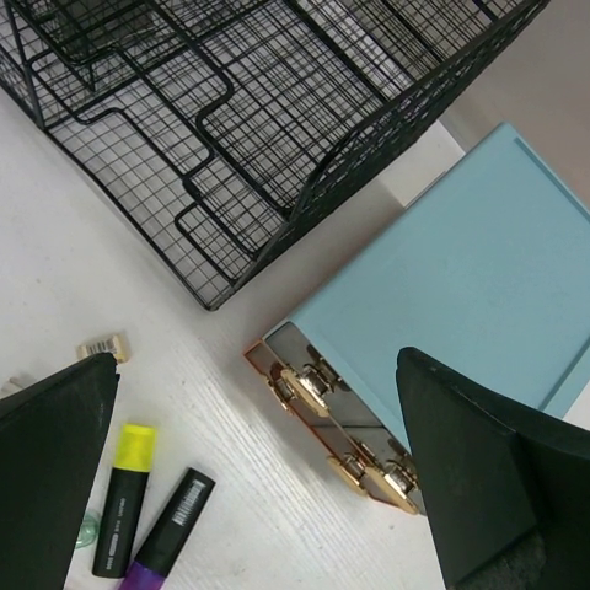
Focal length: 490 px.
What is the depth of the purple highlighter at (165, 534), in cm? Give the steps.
Real size ≈ 2.6 cm
Opposite edges: (153, 527), (184, 544)
Apparent size = √((184 - 153)² + (544 - 527)²) = 35 px
Distance = focal length × real size / apparent size = 490 × 2.6 / 35 = 36.4 cm
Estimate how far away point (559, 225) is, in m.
0.343
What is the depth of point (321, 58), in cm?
51.4
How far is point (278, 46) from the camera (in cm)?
50.4
